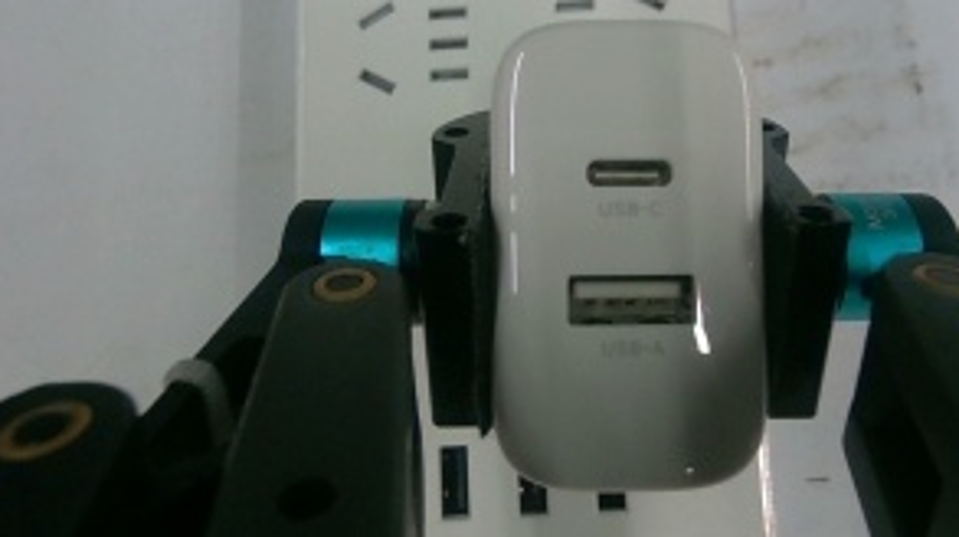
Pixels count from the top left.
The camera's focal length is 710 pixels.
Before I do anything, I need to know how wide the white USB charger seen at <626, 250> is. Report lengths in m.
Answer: The white USB charger seen at <626, 250>: about 0.033 metres.
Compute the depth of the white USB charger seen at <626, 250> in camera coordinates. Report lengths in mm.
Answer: The white USB charger seen at <626, 250> sits about 90 millimetres away.
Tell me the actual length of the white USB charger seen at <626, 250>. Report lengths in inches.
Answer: Estimated 2.4 inches.
